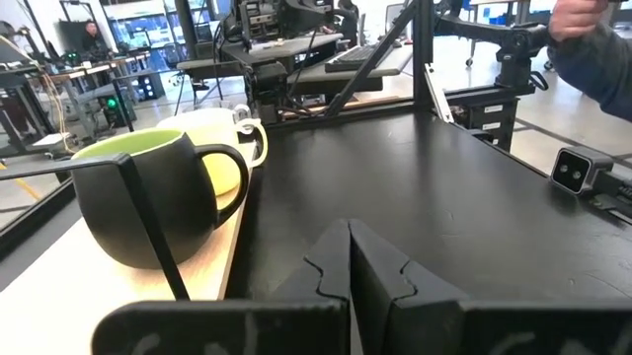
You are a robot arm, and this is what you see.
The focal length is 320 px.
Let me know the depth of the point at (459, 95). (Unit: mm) 785 millimeters
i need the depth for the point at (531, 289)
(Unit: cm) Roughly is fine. 28 centimeters
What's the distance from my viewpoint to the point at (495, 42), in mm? 765 millimeters
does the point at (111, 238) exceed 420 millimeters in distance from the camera no
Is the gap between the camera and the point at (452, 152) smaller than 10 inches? no
